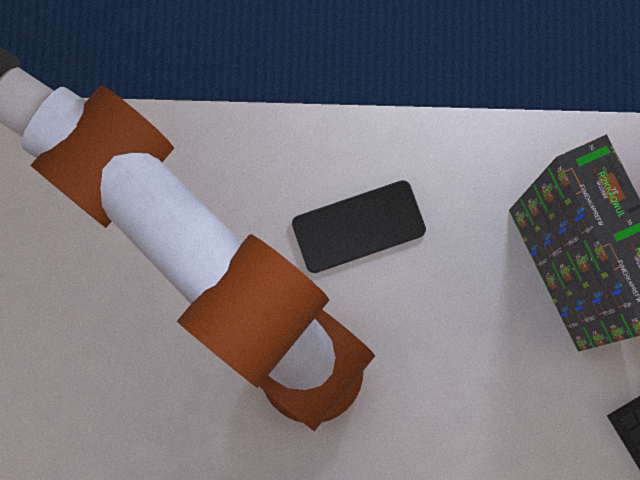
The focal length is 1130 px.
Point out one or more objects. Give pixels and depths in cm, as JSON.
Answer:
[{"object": "phone", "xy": [358, 226], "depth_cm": 142.1}]

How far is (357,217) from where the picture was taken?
1.422m

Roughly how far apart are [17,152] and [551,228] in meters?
0.677

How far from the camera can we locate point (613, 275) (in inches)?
44.33

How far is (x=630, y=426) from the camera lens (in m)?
1.373

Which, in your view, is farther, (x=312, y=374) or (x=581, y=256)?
(x=581, y=256)

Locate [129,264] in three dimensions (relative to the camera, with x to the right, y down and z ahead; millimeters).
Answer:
(-240, 31, 1422)

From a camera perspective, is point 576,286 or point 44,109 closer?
point 44,109

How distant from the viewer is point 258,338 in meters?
0.987

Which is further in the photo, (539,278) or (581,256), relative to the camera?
(539,278)

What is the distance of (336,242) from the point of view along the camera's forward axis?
4.650ft

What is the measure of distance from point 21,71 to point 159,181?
0.603 ft

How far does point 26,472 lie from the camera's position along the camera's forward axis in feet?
4.536

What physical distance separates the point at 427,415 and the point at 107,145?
0.557 meters

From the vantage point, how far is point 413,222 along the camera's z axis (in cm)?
142.1

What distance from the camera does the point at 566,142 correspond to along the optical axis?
1445 mm

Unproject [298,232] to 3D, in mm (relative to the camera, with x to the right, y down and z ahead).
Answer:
(-27, -9, 1420)

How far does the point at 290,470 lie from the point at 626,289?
49.0 centimetres
